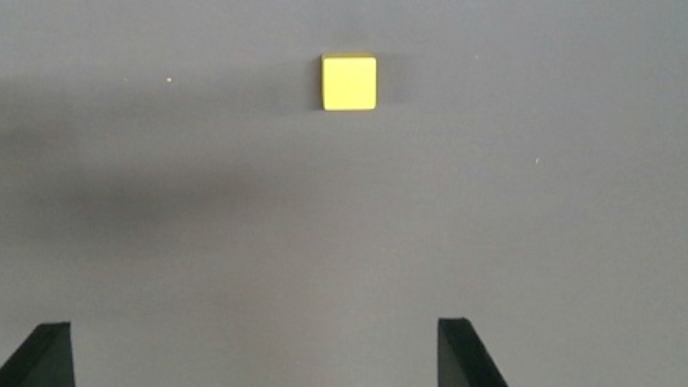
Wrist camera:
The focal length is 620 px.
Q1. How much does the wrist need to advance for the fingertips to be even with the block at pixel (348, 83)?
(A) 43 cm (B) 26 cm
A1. (A)

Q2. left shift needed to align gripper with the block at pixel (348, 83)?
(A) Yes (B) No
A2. (B)

